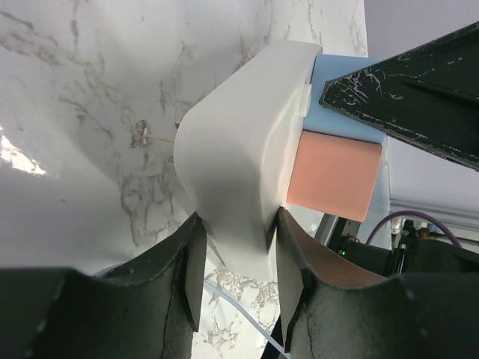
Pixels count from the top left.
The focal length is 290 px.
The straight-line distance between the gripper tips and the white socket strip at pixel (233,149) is 0.064m.
